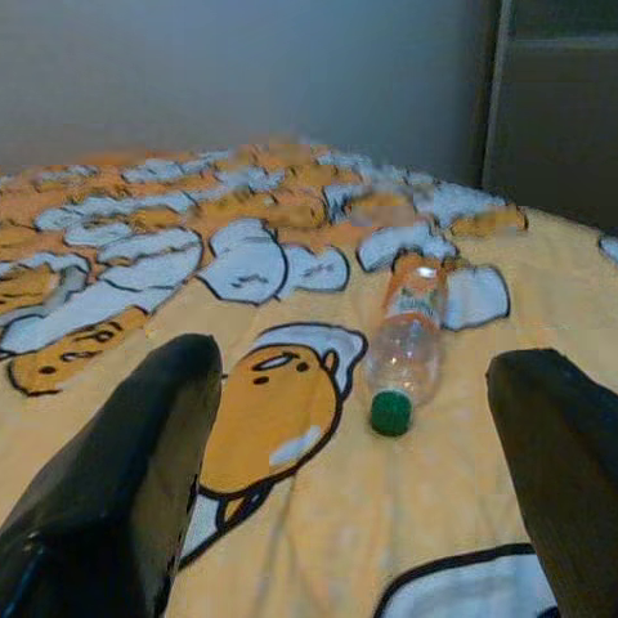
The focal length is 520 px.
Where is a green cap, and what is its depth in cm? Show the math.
Position in the image: (392, 406)
Opposite edges: (391, 390), (391, 435)
Apparent size = 435 - 390 = 45 px
Real size: about 3.2 cm
Distance = focal length * real size / apparent size = 520 * 3.2 / 45 = 37.0 cm
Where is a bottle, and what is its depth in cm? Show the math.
Position in the image: (403, 361)
Opposite edges: (372, 340), (440, 351)
Apparent size = sqrt((440 - 372)^2 + (351 - 340)^2) = 69 px
Real size: about 5.9 cm
Distance = focal length * real size / apparent size = 520 * 5.9 / 69 = 44.5 cm
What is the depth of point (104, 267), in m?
0.665
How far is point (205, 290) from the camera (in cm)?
56.7
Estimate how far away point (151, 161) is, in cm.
122.0
